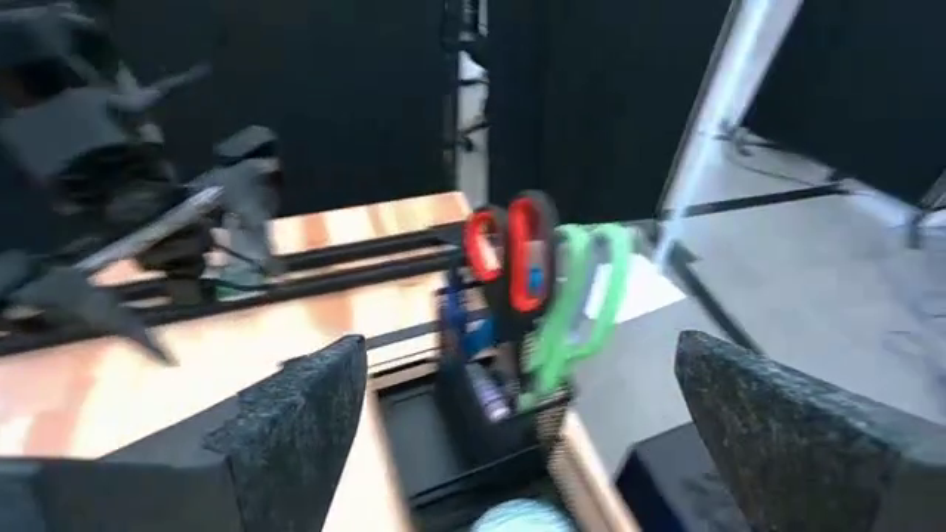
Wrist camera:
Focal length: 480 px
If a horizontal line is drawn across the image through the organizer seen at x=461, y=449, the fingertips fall above it.
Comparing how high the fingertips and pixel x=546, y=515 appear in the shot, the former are higher.
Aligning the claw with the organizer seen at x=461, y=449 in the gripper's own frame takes 1.0 in left and 11.6 in down.
